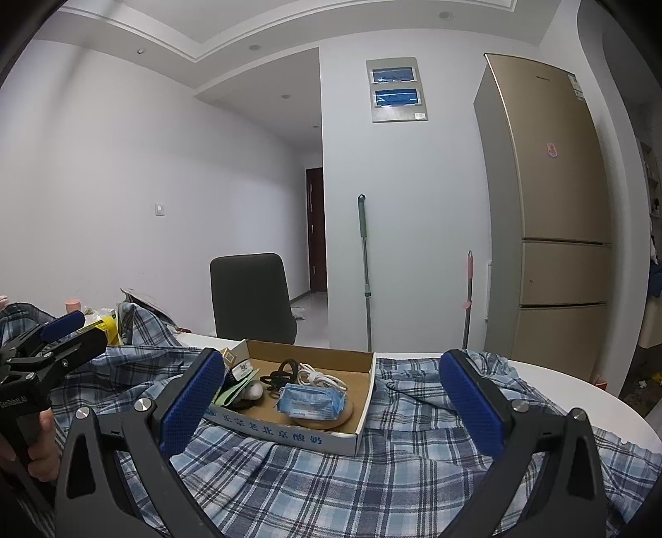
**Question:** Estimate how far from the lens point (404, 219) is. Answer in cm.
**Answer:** Depth: 133.5 cm.

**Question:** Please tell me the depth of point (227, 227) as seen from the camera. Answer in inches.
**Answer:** That's 96.8 in.

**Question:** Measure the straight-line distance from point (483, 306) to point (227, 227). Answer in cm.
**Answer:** Around 237.6 cm.

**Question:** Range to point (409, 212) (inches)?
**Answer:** 51.9 in from the camera.

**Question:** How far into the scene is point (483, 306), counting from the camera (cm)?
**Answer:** Its depth is about 124.6 cm.

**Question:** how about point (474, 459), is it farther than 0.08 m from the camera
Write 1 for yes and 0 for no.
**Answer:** 1

